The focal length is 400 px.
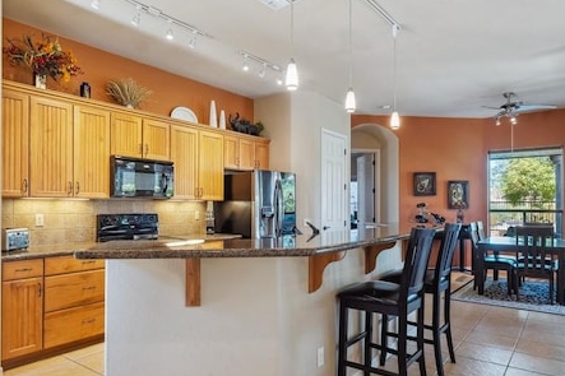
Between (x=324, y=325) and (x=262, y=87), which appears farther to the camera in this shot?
(x=262, y=87)

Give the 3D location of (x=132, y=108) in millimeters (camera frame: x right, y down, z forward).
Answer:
(-1552, -810, 4108)

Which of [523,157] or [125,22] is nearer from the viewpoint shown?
[125,22]

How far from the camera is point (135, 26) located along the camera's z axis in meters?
3.62

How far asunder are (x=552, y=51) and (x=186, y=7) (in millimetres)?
3757

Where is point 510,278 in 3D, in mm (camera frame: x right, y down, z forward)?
(3119, 1245, 5502)

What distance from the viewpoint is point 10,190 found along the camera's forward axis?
3.13 m

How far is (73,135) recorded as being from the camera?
11.8 ft

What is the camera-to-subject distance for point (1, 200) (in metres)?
3.11

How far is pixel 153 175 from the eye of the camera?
4.22m

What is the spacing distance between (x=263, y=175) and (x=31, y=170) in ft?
8.45

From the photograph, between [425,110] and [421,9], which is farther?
[425,110]

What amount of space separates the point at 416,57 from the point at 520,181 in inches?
164

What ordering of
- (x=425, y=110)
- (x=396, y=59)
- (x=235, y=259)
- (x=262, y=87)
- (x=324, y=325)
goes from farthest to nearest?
(x=425, y=110) > (x=262, y=87) > (x=396, y=59) > (x=324, y=325) > (x=235, y=259)

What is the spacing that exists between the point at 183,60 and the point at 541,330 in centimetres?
470

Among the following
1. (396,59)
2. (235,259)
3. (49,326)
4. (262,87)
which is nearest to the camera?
(235,259)

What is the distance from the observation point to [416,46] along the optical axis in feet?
13.6

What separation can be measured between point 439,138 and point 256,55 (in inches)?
181

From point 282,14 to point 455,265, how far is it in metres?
5.88

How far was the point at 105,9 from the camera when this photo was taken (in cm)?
333

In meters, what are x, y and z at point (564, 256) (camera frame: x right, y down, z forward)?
(3.41, 0.84, 4.90)

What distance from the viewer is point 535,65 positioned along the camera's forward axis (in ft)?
15.6

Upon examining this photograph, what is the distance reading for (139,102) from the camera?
14.2 ft
